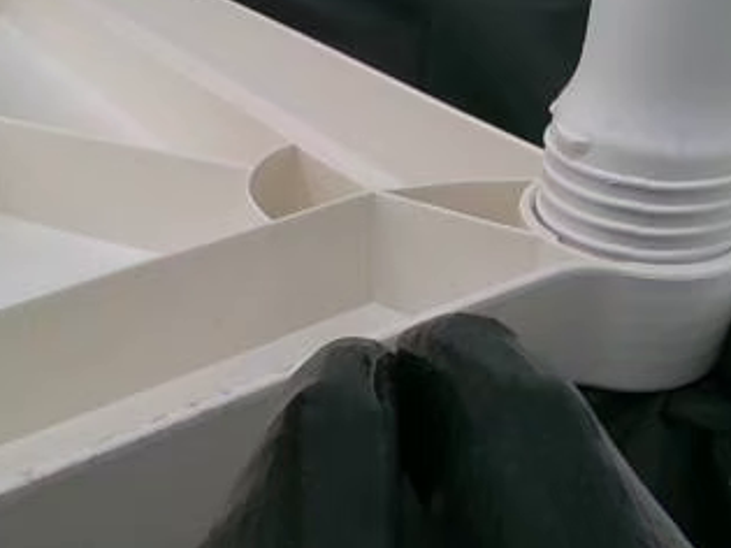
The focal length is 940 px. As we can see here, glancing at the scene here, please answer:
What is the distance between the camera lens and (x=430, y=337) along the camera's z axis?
9.2 cm

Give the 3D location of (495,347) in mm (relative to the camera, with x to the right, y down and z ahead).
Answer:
(11, 6, 84)

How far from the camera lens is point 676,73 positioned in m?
0.161

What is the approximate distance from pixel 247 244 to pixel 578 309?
6.7 centimetres

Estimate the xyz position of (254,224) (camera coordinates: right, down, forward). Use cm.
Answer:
(-2.4, -1.1, 19.7)

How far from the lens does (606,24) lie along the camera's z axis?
166mm

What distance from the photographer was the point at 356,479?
0.215 ft

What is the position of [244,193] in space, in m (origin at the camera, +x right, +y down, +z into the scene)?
(-0.026, -0.017, 0.200)

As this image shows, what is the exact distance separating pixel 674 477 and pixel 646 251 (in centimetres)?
4.0

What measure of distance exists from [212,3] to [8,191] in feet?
0.304

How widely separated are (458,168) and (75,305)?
8.5cm

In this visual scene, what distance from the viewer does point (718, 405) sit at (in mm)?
184

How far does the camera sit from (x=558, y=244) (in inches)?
6.89

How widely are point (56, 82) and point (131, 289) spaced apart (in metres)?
0.178

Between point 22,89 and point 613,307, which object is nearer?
point 613,307

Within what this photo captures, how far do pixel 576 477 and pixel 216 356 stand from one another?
0.133 m

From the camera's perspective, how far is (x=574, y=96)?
176mm

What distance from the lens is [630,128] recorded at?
0.547 feet

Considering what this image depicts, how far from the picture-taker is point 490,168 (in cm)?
20.1
